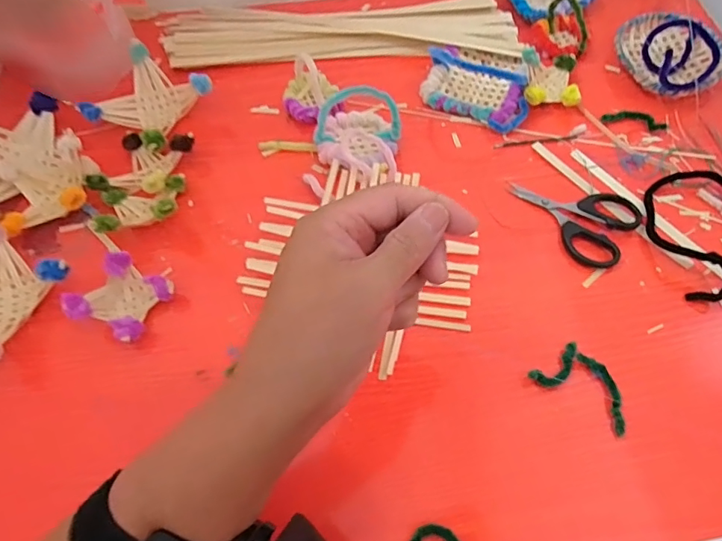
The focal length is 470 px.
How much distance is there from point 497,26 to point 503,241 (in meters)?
0.268

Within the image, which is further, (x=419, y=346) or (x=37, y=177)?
(x=37, y=177)

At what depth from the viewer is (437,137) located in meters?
0.448

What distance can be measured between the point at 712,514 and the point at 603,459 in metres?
0.073

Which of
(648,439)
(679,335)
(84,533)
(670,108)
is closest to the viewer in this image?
(84,533)

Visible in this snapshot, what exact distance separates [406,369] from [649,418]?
0.568 ft

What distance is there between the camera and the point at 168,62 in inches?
20.68

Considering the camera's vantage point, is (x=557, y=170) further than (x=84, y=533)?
Yes

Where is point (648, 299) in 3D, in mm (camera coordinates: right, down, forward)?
(227, 23, 334)

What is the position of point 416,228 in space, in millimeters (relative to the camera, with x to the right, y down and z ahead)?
(29, -19, 224)

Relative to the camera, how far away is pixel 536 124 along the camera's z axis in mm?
451

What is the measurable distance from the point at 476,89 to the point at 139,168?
31.8 cm

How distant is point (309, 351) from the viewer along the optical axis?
19.8 centimetres

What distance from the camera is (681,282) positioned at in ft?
1.120

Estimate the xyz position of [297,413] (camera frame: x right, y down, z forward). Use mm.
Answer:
(-25, 61, 198)

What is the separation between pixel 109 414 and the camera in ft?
1.349

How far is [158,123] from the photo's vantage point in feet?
1.605

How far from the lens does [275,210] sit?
1.284ft

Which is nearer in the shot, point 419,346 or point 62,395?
point 419,346

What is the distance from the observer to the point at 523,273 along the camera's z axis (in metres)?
0.358

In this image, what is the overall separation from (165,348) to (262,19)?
14.61 inches

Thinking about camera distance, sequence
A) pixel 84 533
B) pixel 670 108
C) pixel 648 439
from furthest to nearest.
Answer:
pixel 670 108 > pixel 648 439 > pixel 84 533

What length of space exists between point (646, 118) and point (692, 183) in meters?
0.081
